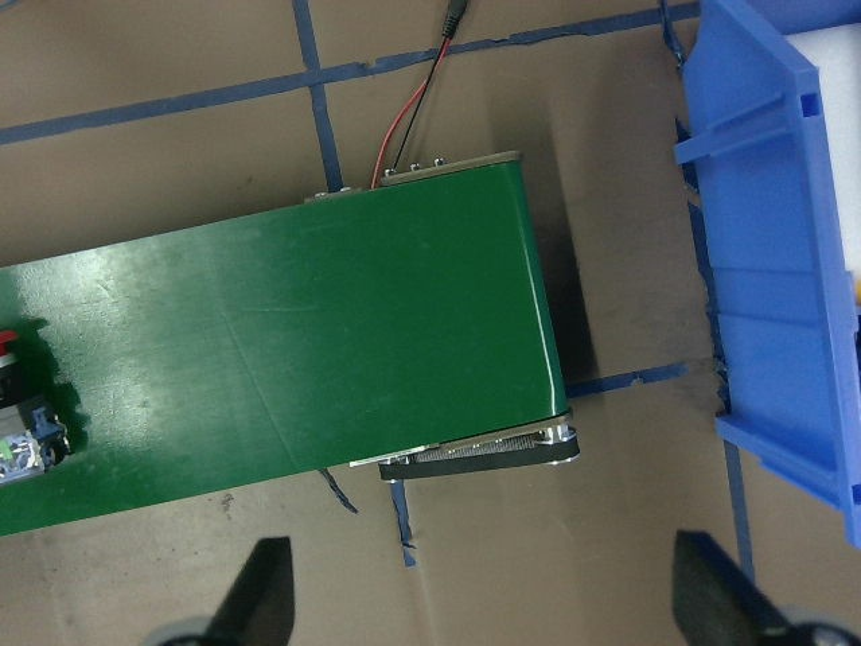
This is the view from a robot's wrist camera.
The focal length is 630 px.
Would cropping away the left half of this picture keep the white foam in view?
Yes.

Fill the blank with left or right so the sentence is incorrect for the camera view: 'The gripper is not to the ___ of the white foam.'
Left.

